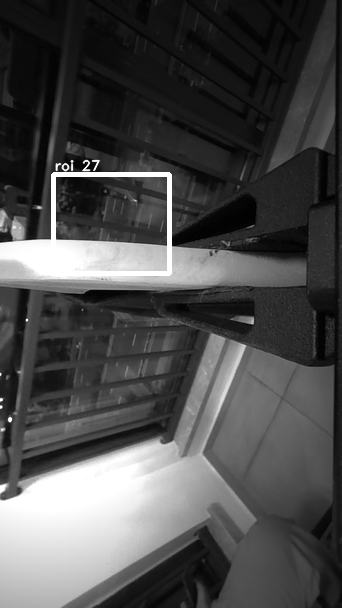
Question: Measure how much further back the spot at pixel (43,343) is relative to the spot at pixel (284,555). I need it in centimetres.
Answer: 23.0 centimeters

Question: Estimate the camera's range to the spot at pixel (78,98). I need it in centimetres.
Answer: 78.3 centimeters

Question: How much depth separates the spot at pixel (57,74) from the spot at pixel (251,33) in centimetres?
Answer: 23.1 centimeters

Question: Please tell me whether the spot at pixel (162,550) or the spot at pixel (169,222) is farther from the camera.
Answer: The spot at pixel (162,550)

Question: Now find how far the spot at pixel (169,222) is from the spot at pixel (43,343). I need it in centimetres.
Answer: 60.1 centimeters

